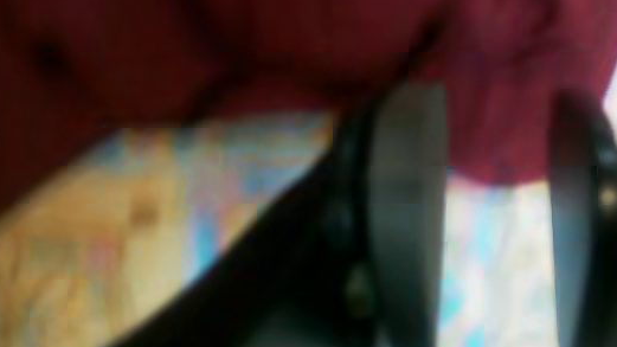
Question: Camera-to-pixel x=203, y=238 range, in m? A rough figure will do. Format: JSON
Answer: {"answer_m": 0.19}

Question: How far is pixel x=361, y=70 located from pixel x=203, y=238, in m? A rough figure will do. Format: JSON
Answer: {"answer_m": 0.06}

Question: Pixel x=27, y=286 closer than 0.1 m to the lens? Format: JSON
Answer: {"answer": false}

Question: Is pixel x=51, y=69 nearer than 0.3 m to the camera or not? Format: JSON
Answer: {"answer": true}

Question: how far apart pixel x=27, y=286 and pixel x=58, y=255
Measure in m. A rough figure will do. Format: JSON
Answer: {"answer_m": 0.01}

